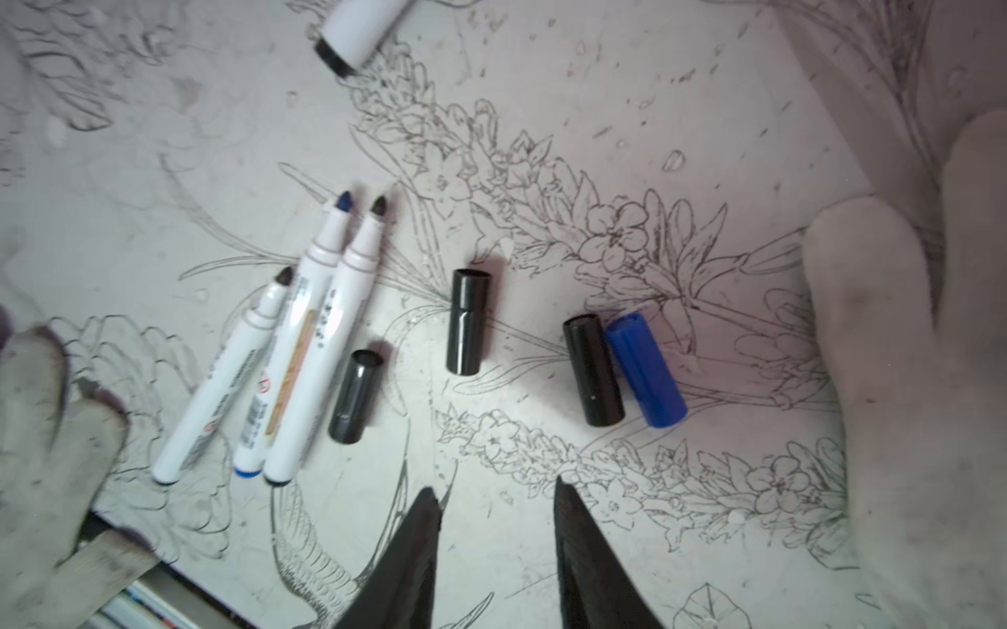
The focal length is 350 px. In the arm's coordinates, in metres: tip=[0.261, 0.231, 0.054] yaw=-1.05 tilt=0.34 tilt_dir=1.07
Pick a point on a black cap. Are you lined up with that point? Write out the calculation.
Black cap: at (582, 328)
Spot straight below the gripper: (517, 426)
Offset right in the image ≈ 0.022 m
Offset up in the image ≈ 0.040 m
Image right, in the arm's axes = (cos(yaw), sin(yaw)) = (cos(-1.05), sin(-1.05)) = (0.498, -0.867)
Image up, in the arm's axes = (-sin(yaw), cos(yaw)) = (0.867, 0.498)
Move = offset right * image right + offset up * image up = 0.022 * (0.498, -0.867) + 0.040 * (0.867, 0.498) = (0.046, 0.001) m
Goal = tip + move = (0.261, 0.231) + (0.046, 0.001) = (0.307, 0.232) m
Distance to move = sqrt(0.046^2 + 0.001^2) = 0.046 m
Lined up (within 0.02 m)? 0.046 >= 0.02, so no
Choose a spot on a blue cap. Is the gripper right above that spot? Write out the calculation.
Blue cap: at (634, 346)
Spot straight below the gripper: (517, 426)
Offset right in the image ≈ 0.038 m
Offset up in the image ≈ 0.036 m
Image right, in the arm's axes = (cos(yaw), sin(yaw)) = (cos(-1.05), sin(-1.05)) = (0.498, -0.867)
Image up, in the arm's axes = (-sin(yaw), cos(yaw)) = (0.867, 0.498)
Move = offset right * image right + offset up * image up = 0.038 * (0.498, -0.867) + 0.036 * (0.867, 0.498) = (0.050, -0.015) m
Goal = tip + move = (0.261, 0.231) + (0.050, -0.015) = (0.311, 0.216) m
Distance to move = sqrt(0.050^2 + (-0.015)^2) = 0.052 m
Lined up (within 0.02 m)? 0.052 >= 0.02, so no
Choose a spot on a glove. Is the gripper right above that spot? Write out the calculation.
Glove: at (914, 483)
Spot straight below the gripper: (517, 426)
Offset right in the image ≈ 0.124 m
Offset up in the image ≈ -0.002 m
Image right, in the arm's axes = (cos(yaw), sin(yaw)) = (cos(-1.05), sin(-1.05)) = (0.498, -0.867)
Image up, in the arm's axes = (-sin(yaw), cos(yaw)) = (0.867, 0.498)
Move = offset right * image right + offset up * image up = 0.124 * (0.498, -0.867) + (-0.002) * (0.867, 0.498) = (0.060, -0.109) m
Goal = tip + move = (0.261, 0.231) + (0.060, -0.109) = (0.321, 0.122) m
Distance to move = sqrt(0.060^2 + (-0.109)^2) = 0.124 m
Lined up (within 0.02 m)? 0.124 >= 0.02, so no
